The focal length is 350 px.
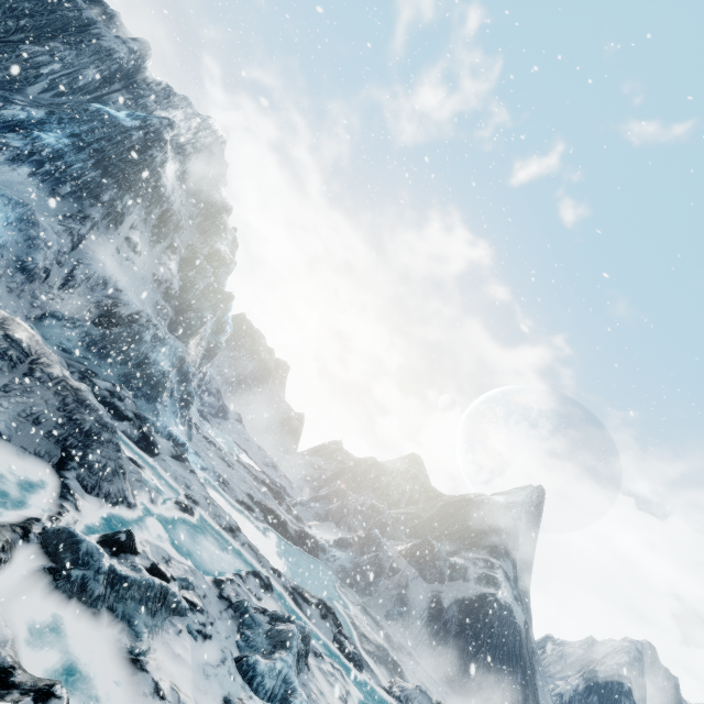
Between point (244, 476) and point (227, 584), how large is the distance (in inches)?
1074

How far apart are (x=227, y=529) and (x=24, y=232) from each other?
2068 cm

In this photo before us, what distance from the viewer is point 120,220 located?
32.2 meters

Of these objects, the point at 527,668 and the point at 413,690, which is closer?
the point at 413,690

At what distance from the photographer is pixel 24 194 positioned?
24.9 metres

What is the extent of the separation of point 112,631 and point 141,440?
1288 centimetres

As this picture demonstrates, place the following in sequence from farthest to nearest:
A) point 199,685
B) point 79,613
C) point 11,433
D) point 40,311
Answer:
point 40,311
point 11,433
point 199,685
point 79,613

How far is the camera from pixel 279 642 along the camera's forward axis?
1103 cm

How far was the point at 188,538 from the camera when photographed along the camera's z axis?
1492cm

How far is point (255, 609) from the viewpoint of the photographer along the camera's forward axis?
12.3m

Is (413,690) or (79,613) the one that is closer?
(79,613)

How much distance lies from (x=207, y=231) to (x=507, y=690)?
6262 centimetres

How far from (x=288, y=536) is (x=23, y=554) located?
26.9 m

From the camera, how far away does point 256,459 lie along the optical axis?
72.2 m

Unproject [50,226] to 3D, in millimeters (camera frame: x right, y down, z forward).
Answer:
(-19770, -8246, 23047)

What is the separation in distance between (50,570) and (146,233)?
122 ft

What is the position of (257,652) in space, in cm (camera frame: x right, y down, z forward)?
(-281, 899, 1052)

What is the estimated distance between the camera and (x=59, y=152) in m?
27.4

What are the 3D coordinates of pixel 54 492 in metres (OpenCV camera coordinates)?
(-8.05, 3.79, 9.52)

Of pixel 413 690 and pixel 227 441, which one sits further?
pixel 227 441

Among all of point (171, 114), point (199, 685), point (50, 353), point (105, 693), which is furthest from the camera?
point (171, 114)

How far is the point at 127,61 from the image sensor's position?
38.9 meters

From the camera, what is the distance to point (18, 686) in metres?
4.75
